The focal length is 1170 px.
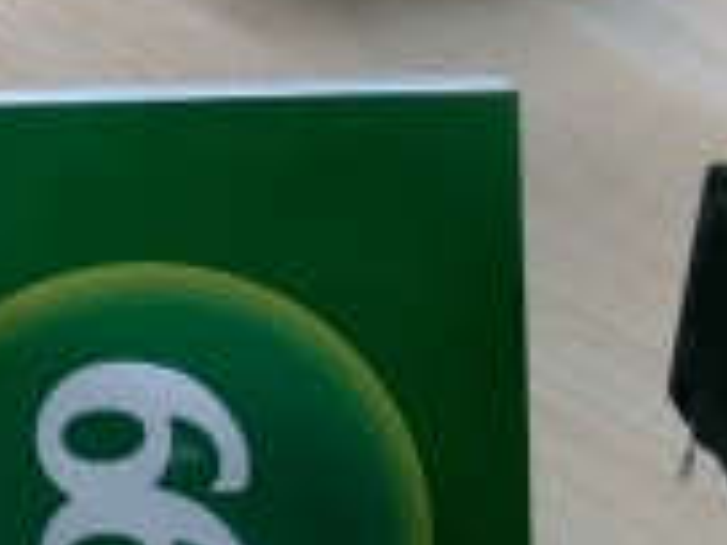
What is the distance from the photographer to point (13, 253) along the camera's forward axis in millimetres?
104

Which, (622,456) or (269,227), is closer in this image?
(269,227)

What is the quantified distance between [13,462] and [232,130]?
0.122 feet

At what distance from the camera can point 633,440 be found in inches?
8.17

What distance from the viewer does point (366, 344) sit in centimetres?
11.5

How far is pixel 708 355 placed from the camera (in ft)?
0.340

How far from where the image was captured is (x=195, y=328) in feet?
0.360

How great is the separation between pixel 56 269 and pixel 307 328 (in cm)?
2.4

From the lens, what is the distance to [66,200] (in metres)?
0.105

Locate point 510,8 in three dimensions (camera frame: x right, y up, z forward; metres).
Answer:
(0.023, 0.043, 0.195)

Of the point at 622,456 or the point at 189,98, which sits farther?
the point at 622,456

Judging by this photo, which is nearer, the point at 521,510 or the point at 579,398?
the point at 521,510

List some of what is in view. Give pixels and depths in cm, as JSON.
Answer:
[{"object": "green box", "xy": [125, 398], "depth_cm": 10.9}]

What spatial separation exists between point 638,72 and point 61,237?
0.405 feet

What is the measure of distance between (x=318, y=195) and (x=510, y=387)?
0.026 meters

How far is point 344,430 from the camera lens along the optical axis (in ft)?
0.378

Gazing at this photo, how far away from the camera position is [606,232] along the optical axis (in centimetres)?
20.3

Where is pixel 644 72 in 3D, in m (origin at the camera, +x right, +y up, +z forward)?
(0.044, 0.033, 0.202)
